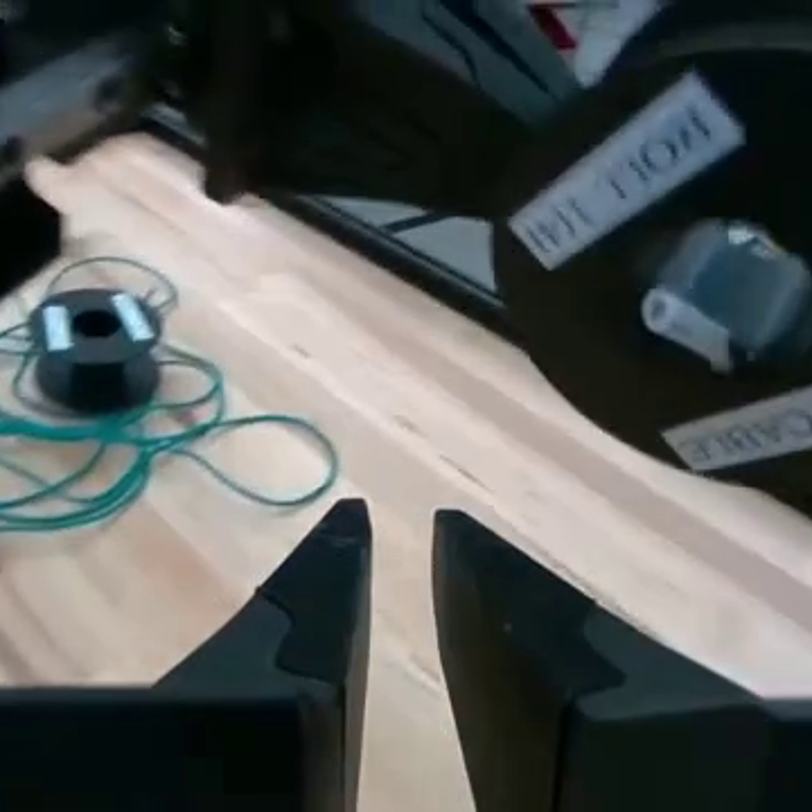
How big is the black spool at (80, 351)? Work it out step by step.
True size ≈ 5.5 cm
Edge pixels: (39, 351), (152, 351)
Size in pixels = 152 - 39 = 113 px
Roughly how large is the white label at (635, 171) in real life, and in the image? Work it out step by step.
True size ≈ 3.0 cm
Edge pixels: (534, 254), (720, 104)
Size in pixels = √((720 - 534)² + (254 - 104)²) = 239 px
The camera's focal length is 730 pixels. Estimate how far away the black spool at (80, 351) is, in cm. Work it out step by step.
Depth = focal length · true size / size in pixels = 730 · 5.5 / 113 = 35.5 cm
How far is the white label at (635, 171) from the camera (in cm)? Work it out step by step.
Depth = focal length · true size / size in pixels = 730 · 3.0 / 239 = 9.2 cm
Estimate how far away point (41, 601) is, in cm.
29.4
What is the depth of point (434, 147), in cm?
13.2
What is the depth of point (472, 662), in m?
0.083
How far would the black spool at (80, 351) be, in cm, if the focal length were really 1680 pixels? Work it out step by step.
Depth = focal length · true size / size in pixels = 1680 · 5.5 / 113 = 81.8 cm
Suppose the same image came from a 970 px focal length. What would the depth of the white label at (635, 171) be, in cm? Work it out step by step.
Depth = focal length · true size / size in pixels = 970 · 3.0 / 239 = 12.2 cm
